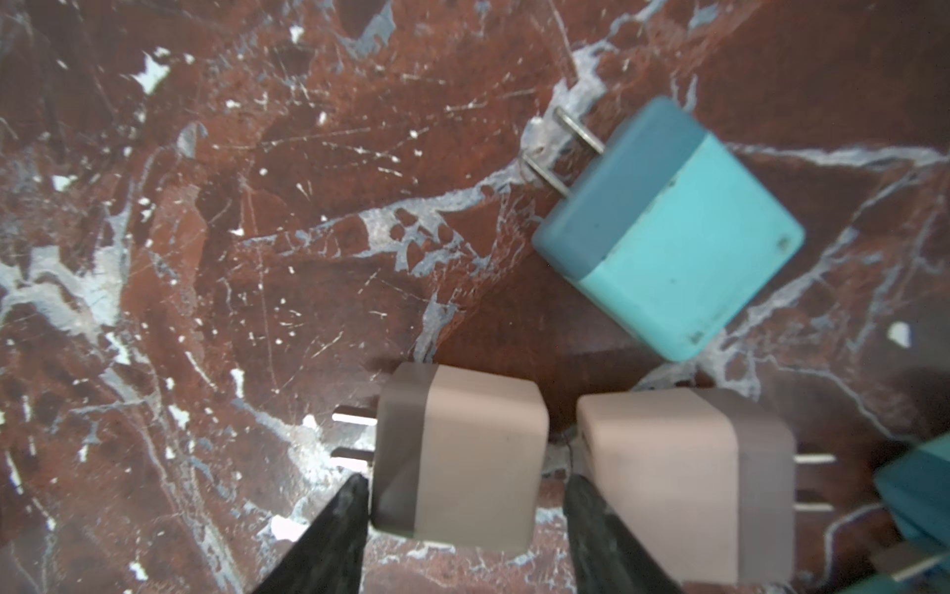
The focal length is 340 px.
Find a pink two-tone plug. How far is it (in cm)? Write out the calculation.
Position in the image: (458, 452)
Opposite edges: (374, 444), (540, 470)
Size in pixels = sqrt((540 - 374)^2 + (470 - 444)^2) = 168 px
True size ≈ 4.4 cm
Depth = focal length * true size / size in pixels = 340 * 4.4 / 168 = 8.9 cm
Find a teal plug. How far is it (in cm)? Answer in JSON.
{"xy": [668, 226], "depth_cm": 7.5}
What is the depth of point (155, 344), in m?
0.122
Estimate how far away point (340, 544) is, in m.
0.073
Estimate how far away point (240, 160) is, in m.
0.111
